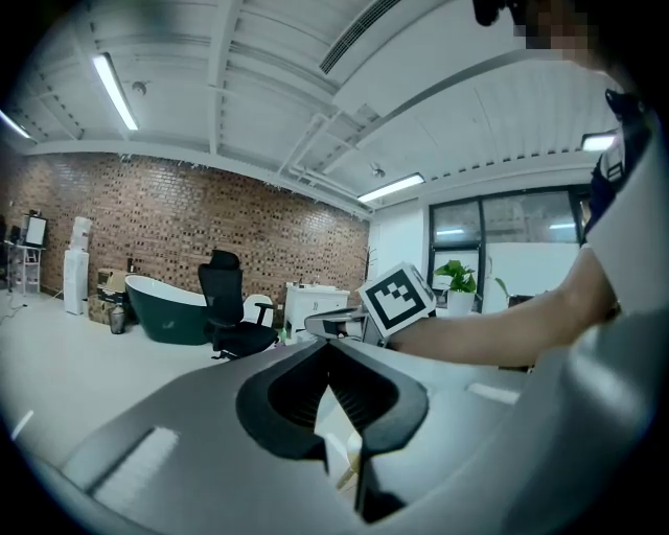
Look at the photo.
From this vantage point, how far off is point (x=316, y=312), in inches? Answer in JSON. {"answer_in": 97.0}
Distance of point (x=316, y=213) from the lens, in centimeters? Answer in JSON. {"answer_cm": 292.7}
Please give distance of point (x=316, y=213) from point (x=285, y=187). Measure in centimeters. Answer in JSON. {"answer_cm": 73.5}
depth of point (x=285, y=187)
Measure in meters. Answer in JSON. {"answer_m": 2.563}
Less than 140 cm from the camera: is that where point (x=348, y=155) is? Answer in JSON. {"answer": false}
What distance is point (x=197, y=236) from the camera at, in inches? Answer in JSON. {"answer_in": 73.3}
